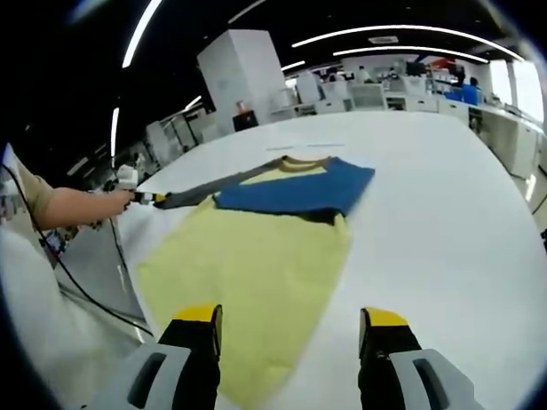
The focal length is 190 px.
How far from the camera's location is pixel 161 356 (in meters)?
0.044

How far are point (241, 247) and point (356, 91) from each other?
90.10 inches

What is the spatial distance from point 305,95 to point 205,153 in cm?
180.3

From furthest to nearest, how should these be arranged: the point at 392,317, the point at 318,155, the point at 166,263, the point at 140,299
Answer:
1. the point at 318,155
2. the point at 166,263
3. the point at 140,299
4. the point at 392,317

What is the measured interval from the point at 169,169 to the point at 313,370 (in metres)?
1.554

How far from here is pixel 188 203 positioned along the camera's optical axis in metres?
0.467

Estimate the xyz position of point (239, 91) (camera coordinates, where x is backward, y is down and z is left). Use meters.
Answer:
(-2.634, -1.848, 0.575)

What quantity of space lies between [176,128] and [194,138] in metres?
0.668

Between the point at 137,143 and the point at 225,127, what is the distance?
297.9 centimetres

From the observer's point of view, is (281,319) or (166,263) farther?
(166,263)

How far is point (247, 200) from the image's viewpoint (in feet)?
1.138

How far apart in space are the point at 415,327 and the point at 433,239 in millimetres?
103

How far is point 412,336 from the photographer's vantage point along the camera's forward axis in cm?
5.2

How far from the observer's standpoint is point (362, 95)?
173.7 cm

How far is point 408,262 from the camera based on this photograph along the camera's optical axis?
14.1 cm

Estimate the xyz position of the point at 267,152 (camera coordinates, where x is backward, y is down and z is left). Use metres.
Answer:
(-0.607, -0.175, 0.020)

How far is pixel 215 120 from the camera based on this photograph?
129.47 inches

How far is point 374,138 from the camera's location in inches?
17.32

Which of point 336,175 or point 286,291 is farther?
point 336,175

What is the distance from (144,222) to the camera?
1.679 ft

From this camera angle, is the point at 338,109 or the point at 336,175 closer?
the point at 336,175

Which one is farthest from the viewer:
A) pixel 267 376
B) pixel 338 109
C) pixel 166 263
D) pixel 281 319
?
pixel 338 109

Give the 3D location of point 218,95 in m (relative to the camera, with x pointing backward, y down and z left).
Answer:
(-2.909, -2.007, 1.026)
